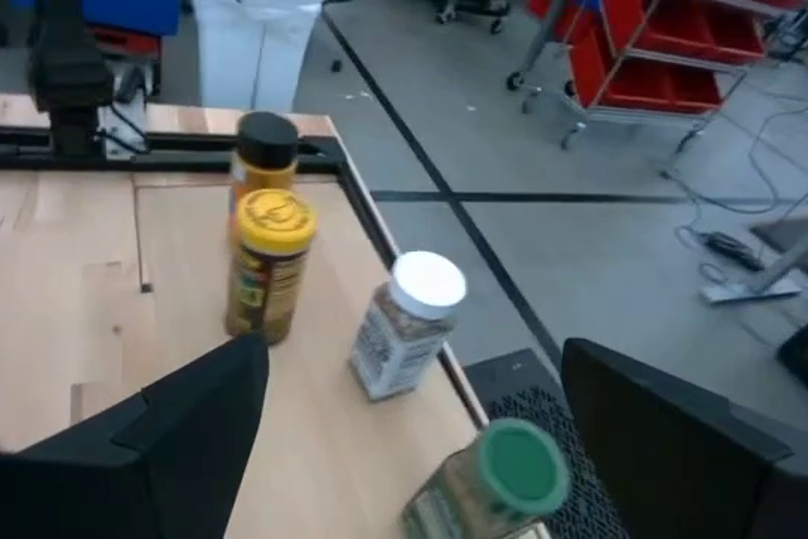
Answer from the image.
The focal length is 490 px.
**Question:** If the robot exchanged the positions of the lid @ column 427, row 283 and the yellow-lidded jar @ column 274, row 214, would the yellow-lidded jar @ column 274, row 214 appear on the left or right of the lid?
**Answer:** Right

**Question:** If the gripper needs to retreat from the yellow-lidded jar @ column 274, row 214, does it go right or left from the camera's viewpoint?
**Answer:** Right

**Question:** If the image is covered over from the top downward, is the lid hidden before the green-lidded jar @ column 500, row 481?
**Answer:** Yes

